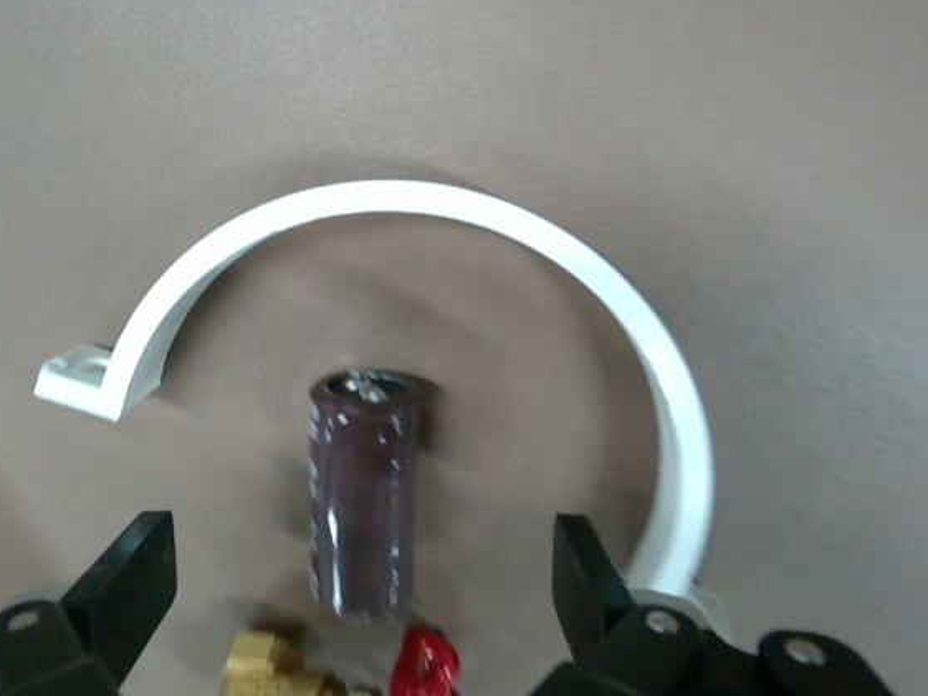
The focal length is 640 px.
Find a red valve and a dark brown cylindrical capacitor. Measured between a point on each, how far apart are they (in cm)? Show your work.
Red valve: at (429, 663), depth ≈ 17.7 cm
Dark brown cylindrical capacitor: at (363, 410), depth ≈ 16.0 cm
Offset in the image plane ≈ 7.5 cm
Depth offset = 17.7 - 16.0 = 1.7 cm
Total distance = √(offset in the image plane² + depth offset²) = √(7.5² + 1.7²) = 7.7 cm
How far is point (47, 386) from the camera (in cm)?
17.2
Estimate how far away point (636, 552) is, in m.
0.184
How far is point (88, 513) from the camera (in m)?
0.210
